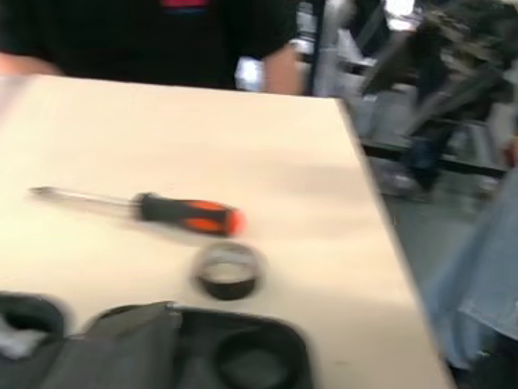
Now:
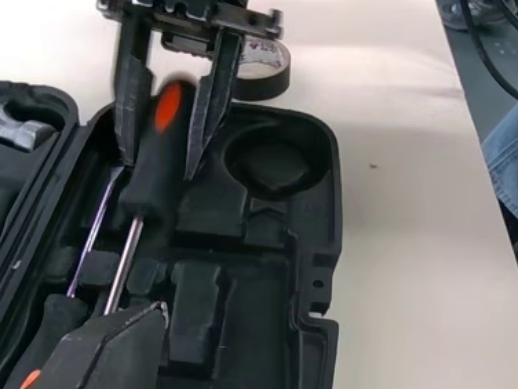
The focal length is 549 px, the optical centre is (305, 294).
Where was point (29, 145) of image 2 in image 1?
[25, 354]
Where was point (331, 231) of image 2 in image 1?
out of view
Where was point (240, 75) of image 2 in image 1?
[215, 279]
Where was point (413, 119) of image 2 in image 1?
[371, 315]
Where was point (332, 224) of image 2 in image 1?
out of view
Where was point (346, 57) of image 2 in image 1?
[307, 257]
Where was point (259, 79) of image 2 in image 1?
[234, 283]
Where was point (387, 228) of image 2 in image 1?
out of view
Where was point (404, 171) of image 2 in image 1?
[367, 367]
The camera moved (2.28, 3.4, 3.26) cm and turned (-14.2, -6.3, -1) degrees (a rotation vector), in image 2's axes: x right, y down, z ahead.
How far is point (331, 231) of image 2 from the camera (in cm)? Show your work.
Same point in image 1: out of view, so can't triangulate
Depth ≈ 26.7 cm
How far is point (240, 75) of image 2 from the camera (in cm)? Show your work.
Same point in image 1: (215, 279)
Lens distortion: small
Corrected for the turn = (215, 279) rotated by (14.2, 6.3, 1) degrees = (276, 139)
Parallax in y = 139 − 75 = 64 px
Pixels from centre = 139 − 294 = -155 px
Depth = (focal length × move down − pixels from centre × move ahead) / parallax = (549 × 3.4 − (-155) × 3.26) / 64 = (1866.6 − (-505.3)) / 64 = 2371.9 / 64 = 37.1 cm
